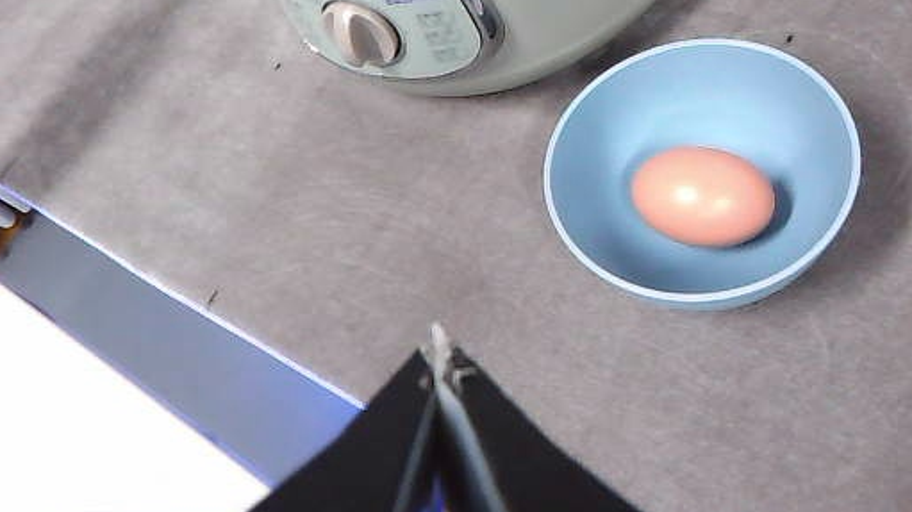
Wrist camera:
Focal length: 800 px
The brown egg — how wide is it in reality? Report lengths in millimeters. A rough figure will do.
roughly 58 mm
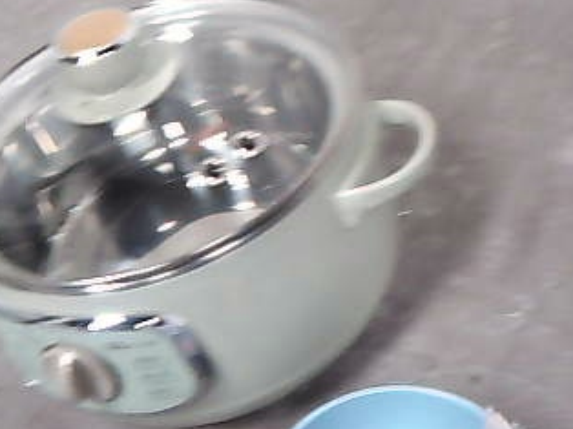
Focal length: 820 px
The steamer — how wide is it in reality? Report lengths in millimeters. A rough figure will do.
roughly 238 mm
